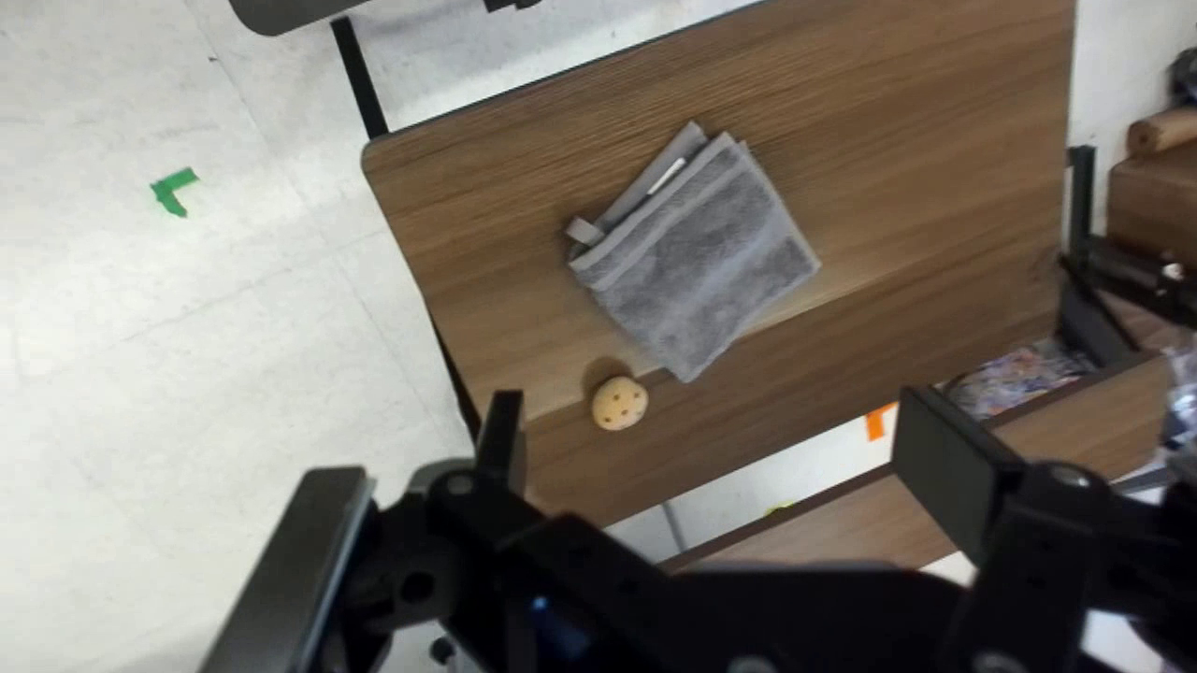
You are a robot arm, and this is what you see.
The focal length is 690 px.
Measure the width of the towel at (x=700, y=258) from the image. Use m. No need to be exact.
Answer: 0.18 metres.
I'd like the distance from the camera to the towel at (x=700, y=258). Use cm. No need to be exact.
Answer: 60 centimetres.
